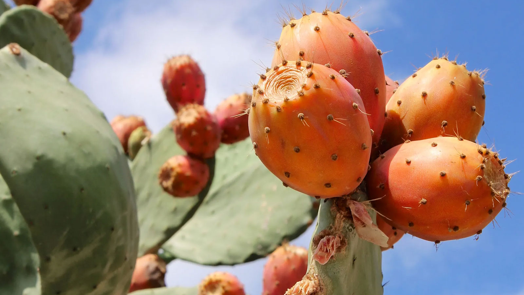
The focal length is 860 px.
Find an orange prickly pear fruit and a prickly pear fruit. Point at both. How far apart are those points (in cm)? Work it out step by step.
Orange prickly pear fruit: pixel (338, 56), depth ≈ 42.5 cm
Prickly pear fruit: pixel (439, 188), depth ≈ 40.6 cm
Gap in the image plane ≈ 7.9 cm
Depth gap = 42.5 - 40.6 = 1.9 cm
Total distance = sqrt(gap in the image plane^2 + depth gap^2) = sqrt(7.9^2 + 1.9^2) = 8.1 cm
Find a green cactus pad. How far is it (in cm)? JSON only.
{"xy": [242, 212], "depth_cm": 86.5}
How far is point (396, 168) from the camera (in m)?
0.419
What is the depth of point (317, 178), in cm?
39.2
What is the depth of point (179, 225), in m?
0.915
